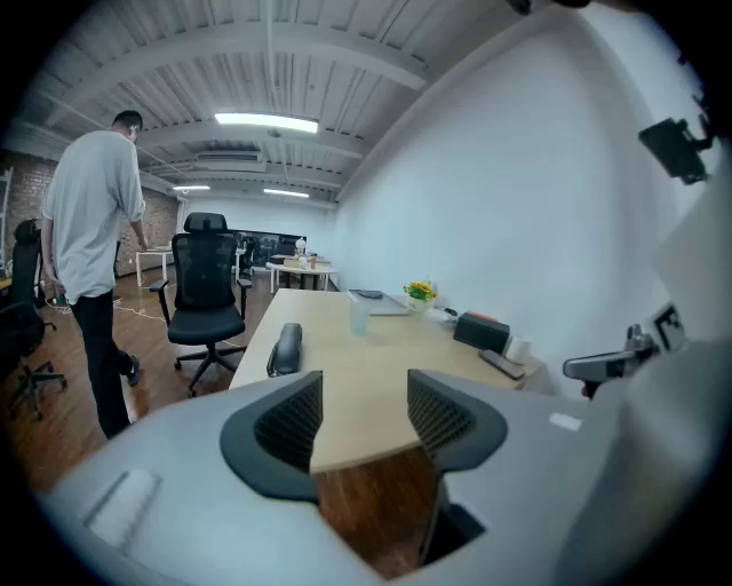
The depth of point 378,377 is 0.39 metres.
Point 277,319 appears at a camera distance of 0.60 metres.
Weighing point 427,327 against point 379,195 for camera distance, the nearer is point 427,327.
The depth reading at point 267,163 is 3.24 metres.
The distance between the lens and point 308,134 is 2.07 metres.
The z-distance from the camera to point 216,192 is 3.32 metres.
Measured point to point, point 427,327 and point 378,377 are 0.43 metres apart.
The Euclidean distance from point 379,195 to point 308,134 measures 1.57 metres.
